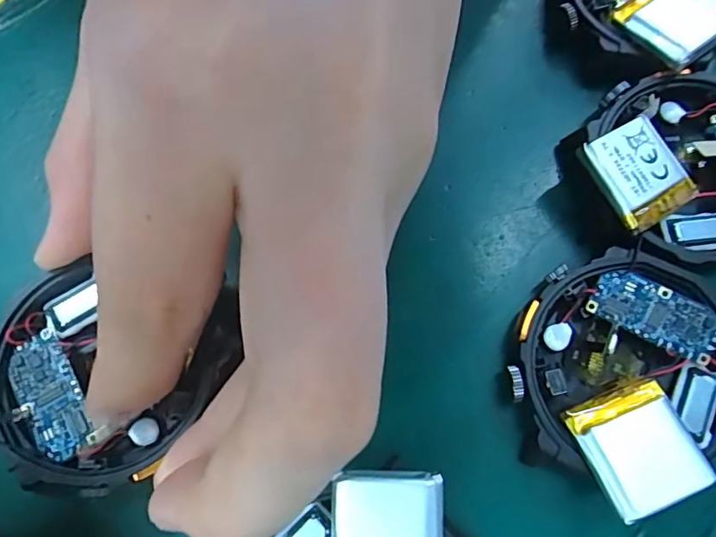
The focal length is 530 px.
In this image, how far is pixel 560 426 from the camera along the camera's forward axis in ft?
0.36

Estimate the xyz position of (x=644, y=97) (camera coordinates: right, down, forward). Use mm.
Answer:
(70, -42, 128)

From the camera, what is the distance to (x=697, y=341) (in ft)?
0.37

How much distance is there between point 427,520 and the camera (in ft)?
0.33

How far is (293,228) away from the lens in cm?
6.9

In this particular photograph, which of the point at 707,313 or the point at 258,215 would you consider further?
the point at 707,313

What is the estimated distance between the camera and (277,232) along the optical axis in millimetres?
71

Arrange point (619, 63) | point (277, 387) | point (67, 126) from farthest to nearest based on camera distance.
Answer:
point (619, 63) > point (67, 126) > point (277, 387)

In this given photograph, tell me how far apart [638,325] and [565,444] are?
0.03m

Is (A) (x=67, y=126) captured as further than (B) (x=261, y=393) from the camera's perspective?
Yes

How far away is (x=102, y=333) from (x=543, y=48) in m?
0.13

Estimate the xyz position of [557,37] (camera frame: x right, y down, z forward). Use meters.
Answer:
(0.053, -0.062, 0.141)

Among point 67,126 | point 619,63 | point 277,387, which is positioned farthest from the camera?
point 619,63

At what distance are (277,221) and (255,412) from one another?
0.03 m

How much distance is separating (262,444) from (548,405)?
6.7 cm

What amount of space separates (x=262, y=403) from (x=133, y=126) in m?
0.04

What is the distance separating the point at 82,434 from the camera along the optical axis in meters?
0.11

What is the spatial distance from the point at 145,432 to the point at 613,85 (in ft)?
0.45

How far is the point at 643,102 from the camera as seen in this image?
4.95 inches

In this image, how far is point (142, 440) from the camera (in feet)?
0.38

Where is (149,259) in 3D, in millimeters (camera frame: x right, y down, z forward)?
(-30, -1, 79)

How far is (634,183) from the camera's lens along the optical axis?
0.12 metres

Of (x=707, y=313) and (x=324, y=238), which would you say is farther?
(x=707, y=313)
